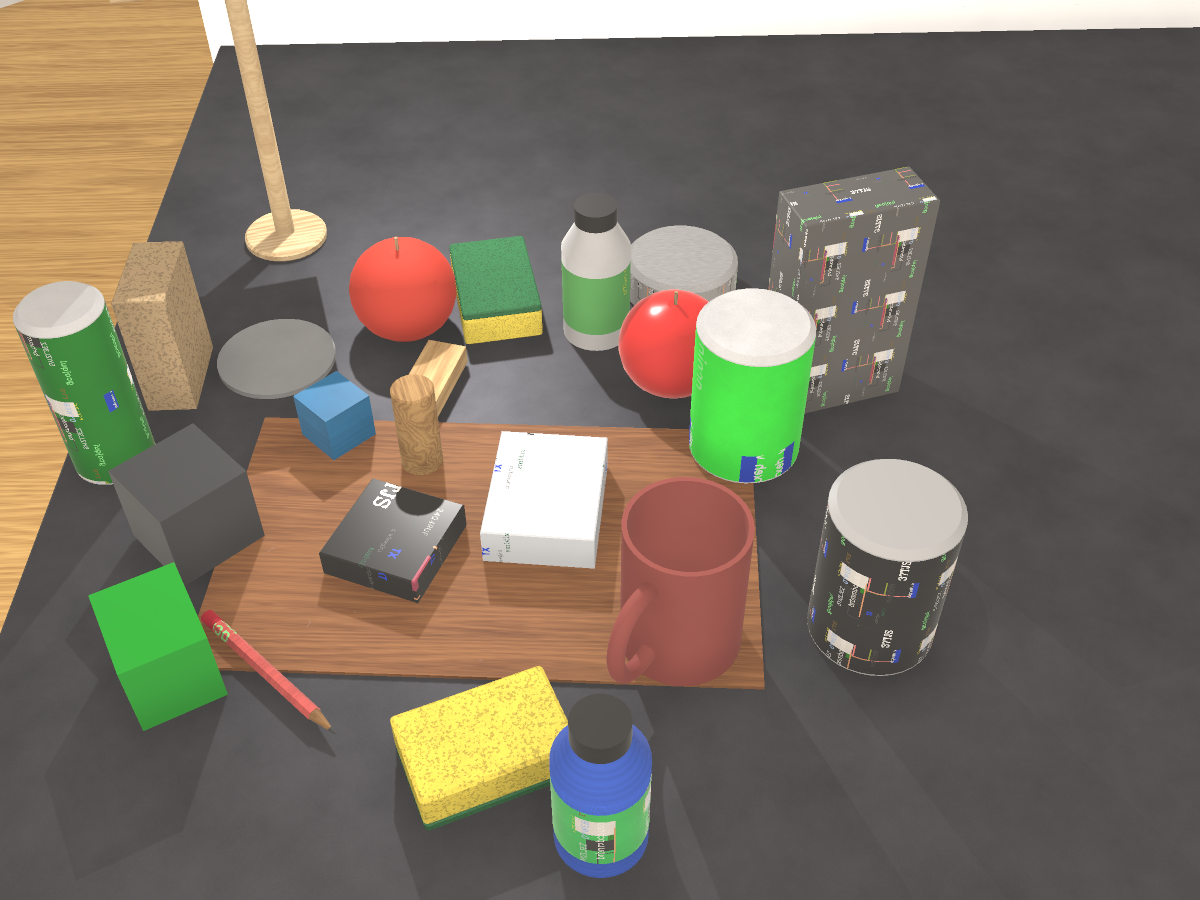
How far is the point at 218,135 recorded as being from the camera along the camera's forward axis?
1153 millimetres

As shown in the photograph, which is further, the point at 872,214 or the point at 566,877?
the point at 872,214

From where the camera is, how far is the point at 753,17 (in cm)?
127.0

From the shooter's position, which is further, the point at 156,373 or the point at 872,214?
the point at 156,373

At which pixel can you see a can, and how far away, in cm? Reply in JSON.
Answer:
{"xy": [884, 565], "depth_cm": 66.2}

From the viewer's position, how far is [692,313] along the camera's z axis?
2.817 feet

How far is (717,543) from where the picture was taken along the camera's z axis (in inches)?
28.79

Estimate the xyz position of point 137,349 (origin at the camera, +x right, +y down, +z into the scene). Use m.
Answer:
(-0.310, -0.067, 0.854)

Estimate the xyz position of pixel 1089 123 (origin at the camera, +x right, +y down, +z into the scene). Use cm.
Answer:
(44.7, -29.8, 116.1)

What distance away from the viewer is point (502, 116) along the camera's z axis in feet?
3.852

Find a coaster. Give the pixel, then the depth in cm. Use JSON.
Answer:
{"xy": [276, 358], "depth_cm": 92.7}

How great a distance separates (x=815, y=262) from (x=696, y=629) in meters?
0.252

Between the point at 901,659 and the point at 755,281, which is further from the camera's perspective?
the point at 755,281

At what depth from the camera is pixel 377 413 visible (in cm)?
89.1

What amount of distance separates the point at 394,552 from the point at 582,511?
11.7 centimetres

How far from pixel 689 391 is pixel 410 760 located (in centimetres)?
33.3

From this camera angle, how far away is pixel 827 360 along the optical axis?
0.858 m

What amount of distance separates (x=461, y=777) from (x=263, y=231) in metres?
0.551

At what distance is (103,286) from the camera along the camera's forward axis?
2.023 metres
